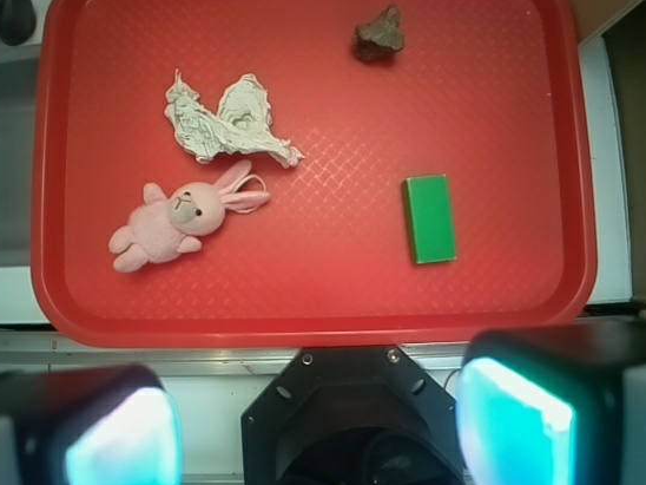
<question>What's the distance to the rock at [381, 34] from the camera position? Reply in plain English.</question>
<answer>The rock at [381, 34] appears at a camera distance of 26.8 centimeters.</answer>
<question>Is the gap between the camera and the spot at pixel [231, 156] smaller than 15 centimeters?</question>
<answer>no</answer>
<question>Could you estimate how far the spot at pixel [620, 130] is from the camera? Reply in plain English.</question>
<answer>The spot at pixel [620, 130] has a depth from the camera of 30.4 centimeters.</answer>
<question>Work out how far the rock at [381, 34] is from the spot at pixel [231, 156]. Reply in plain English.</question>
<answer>The 3D distance between the rock at [381, 34] and the spot at pixel [231, 156] comes to 13.6 centimeters.</answer>
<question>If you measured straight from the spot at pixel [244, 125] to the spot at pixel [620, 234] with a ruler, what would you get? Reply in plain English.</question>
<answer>The Euclidean distance from the spot at pixel [244, 125] to the spot at pixel [620, 234] measures 30.6 centimeters.</answer>
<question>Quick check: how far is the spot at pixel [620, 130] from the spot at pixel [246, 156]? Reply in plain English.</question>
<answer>From the spot at pixel [620, 130] to the spot at pixel [246, 156] it is 30.4 centimeters.</answer>
